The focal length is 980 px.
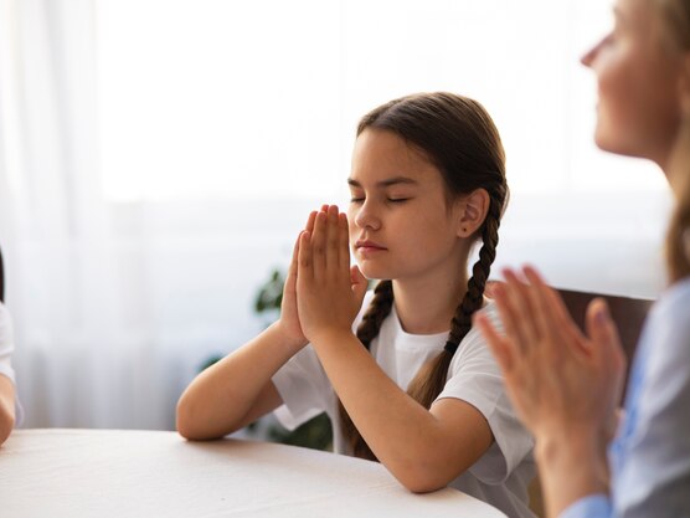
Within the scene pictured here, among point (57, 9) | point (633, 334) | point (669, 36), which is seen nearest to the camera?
point (669, 36)

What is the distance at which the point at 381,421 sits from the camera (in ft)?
4.21

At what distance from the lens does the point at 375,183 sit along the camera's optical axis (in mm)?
1519

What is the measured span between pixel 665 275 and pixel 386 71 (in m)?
2.22

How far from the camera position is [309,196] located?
3.07 meters

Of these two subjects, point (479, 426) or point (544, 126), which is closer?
point (479, 426)

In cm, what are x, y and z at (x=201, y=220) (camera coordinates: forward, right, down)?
(306, -44, -12)

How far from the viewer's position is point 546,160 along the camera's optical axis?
295 cm

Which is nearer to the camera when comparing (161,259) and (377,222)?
(377,222)

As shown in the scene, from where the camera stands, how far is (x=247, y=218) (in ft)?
10.1

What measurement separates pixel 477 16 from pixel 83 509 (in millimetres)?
2145

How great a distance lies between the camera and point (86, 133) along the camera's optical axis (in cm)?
295

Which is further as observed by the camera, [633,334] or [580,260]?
[580,260]

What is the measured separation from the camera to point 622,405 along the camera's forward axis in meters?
1.83

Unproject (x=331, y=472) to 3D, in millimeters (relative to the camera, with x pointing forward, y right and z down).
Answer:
(1324, -18, 287)

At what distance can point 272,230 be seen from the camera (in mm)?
3093

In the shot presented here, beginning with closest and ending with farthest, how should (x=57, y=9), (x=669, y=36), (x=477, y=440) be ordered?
(x=669, y=36) < (x=477, y=440) < (x=57, y=9)

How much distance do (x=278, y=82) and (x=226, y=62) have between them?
168 mm

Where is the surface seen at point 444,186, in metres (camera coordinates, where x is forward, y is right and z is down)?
(1.54, 0.16, -0.11)

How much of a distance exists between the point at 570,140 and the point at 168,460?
1915 mm

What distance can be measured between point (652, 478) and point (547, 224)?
2.29m

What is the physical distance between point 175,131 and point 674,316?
95.4 inches

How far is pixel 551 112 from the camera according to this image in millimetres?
2935
